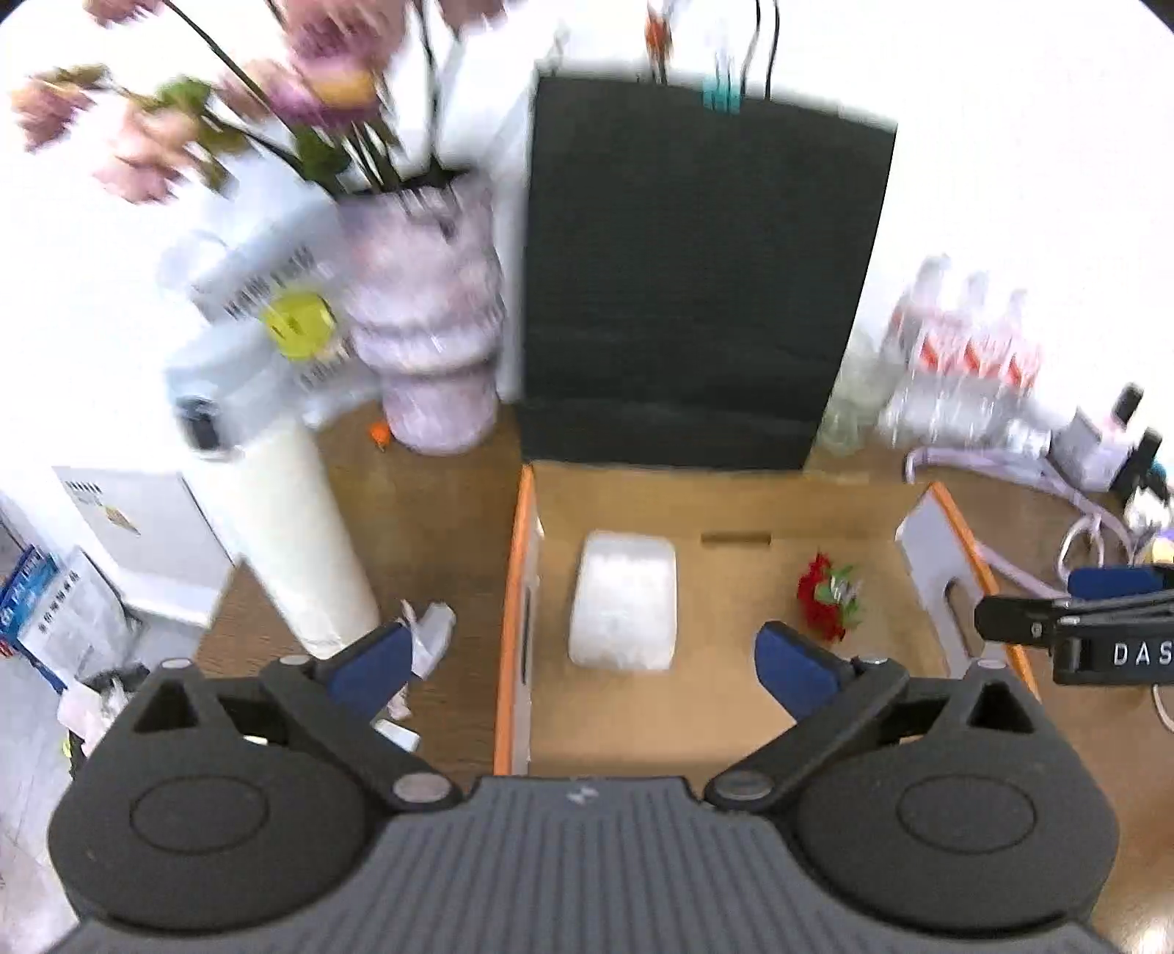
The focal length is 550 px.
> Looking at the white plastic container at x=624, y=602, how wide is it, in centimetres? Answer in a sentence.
The breadth of the white plastic container at x=624, y=602 is about 6.6 centimetres.
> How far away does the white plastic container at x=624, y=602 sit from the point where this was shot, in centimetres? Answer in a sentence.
The z-distance from the camera to the white plastic container at x=624, y=602 is 33.6 centimetres.
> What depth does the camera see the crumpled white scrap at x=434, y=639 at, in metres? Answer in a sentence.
The crumpled white scrap at x=434, y=639 has a depth from the camera of 0.357 metres.
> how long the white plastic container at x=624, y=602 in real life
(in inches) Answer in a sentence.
The longest measurement of the white plastic container at x=624, y=602 is around 3.7 inches.
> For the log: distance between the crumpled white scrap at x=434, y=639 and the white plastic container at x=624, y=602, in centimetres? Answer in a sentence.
A straight line from the crumpled white scrap at x=434, y=639 to the white plastic container at x=624, y=602 would be 13.4 centimetres long.
